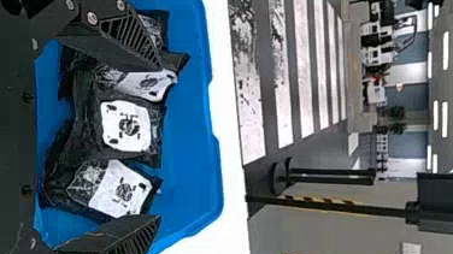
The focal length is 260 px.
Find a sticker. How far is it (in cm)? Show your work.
Location: (124, 117)
Opposite edges: (124, 101), (128, 150)
Size in pixels = √((128 - 124)² + (150 - 101)²) = 49 px
Real size ≈ 5.5 cm
Distance from the camera = focal length × real size / size in pixels = 260 × 5.5 / 49 = 29.2 cm
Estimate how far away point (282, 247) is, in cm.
263.8
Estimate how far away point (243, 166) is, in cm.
206.1
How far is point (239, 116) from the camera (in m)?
2.003
